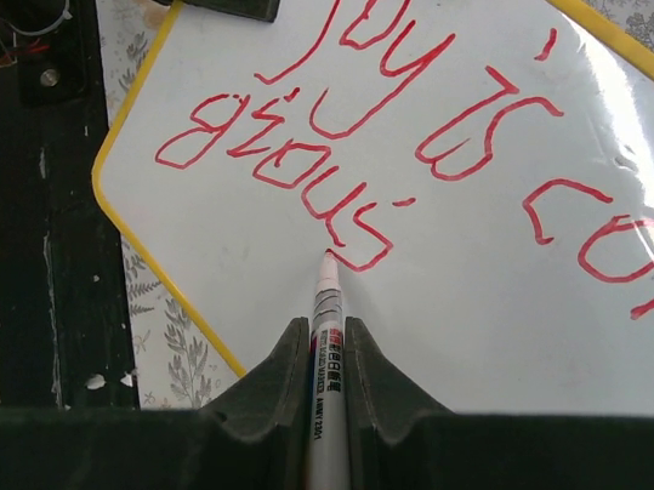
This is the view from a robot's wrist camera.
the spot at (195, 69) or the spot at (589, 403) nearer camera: spot at (589, 403)
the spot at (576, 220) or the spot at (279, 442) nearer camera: spot at (279, 442)
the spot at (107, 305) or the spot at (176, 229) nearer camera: spot at (176, 229)
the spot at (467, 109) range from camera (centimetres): 17.9
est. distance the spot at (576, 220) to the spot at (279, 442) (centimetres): 14.4
